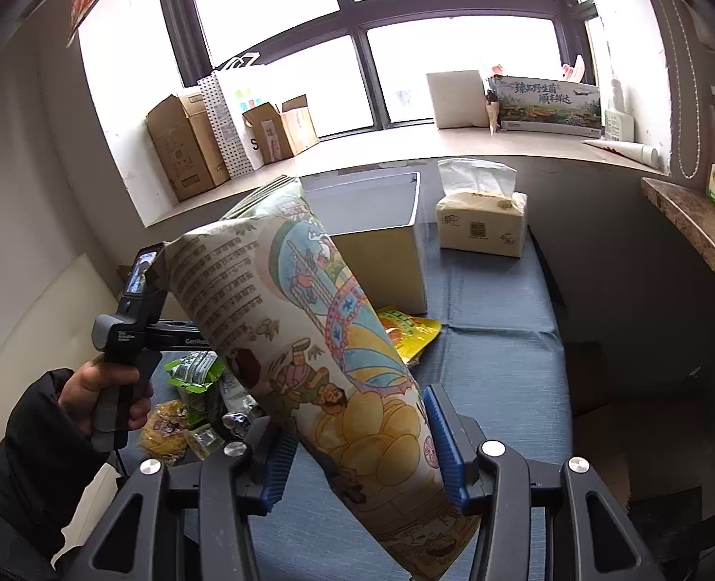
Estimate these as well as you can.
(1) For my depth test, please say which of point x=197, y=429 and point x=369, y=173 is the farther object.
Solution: Point x=369, y=173.
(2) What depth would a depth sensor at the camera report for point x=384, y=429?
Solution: 80 millimeters.
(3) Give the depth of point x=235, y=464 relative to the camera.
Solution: 67 millimeters.
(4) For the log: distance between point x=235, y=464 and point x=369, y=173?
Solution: 557 millimeters.
